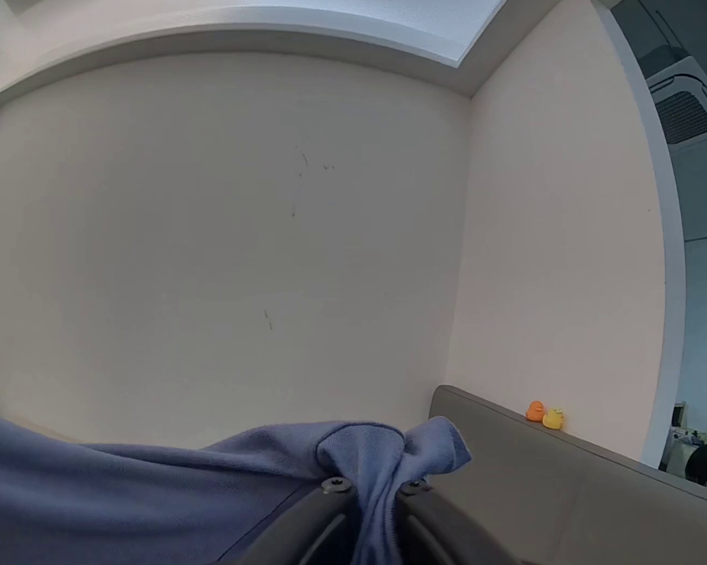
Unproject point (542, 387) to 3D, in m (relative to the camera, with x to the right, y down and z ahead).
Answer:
(0.437, 0.231, 0.592)

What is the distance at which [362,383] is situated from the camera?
3.489ft

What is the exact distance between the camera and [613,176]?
48.7cm

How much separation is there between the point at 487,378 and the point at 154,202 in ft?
4.451

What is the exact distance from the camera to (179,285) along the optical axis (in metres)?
1.025

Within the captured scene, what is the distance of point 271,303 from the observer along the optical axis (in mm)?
1066

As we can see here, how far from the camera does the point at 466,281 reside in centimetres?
110.6

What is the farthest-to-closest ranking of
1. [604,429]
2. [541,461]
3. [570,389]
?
[570,389], [541,461], [604,429]

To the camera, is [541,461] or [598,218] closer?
[541,461]

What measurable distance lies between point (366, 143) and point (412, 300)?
2.235 ft

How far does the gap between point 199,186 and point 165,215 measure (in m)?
0.171

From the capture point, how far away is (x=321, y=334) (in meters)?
1.074

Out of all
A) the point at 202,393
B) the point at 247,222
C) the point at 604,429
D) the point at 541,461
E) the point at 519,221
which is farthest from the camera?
the point at 247,222

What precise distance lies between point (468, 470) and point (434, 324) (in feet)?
1.878

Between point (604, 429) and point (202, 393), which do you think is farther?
point (202, 393)

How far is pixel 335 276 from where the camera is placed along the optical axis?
3.653 ft

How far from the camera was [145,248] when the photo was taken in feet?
3.359

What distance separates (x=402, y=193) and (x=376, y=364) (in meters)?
0.676

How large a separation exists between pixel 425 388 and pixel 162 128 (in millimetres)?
1563

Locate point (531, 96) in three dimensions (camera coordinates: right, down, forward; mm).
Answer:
(583, -676, 837)

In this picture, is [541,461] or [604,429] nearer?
[604,429]

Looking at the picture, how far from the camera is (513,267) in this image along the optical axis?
2.710ft

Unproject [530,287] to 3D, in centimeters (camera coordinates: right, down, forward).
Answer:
(46.6, -0.1, 73.0)
